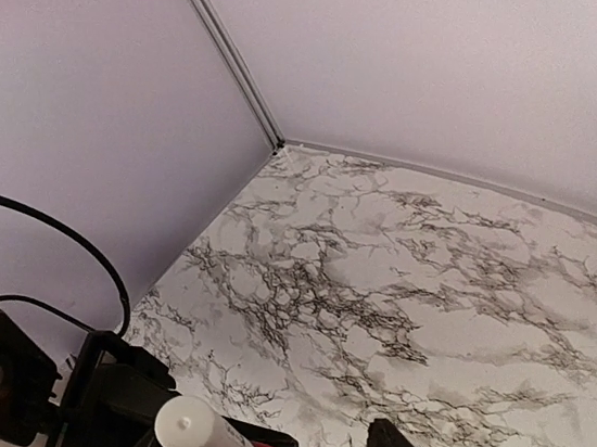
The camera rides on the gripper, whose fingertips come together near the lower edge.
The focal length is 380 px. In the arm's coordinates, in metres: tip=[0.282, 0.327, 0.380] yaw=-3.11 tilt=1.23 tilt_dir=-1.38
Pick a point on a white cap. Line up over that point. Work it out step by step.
White cap: pixel (192, 431)
Spot straight below the gripper: (270, 441)
Error right in the picture ≈ -0.008 m
Error up in the picture ≈ -0.003 m
Picture right, in the arm's axes = (cos(yaw), sin(yaw)) = (cos(-3.11), sin(-3.11)) = (-1.000, -0.032)
Picture up, in the arm's axes = (-sin(yaw), cos(yaw)) = (0.032, -1.000)
Move = error right * picture right + error up * picture up = -0.008 * (-1.000, -0.032) + (-0.003) * (0.032, -1.000) = (0.008, 0.003) m
Target = tip + move = (0.282, 0.327) + (0.008, 0.003) = (0.290, 0.330) m
Length of the move = sqrt(0.008^2 + 0.003^2) = 0.009 m
Lined up to begin with (within 0.02 m)? 0.009 < 0.02, so yes
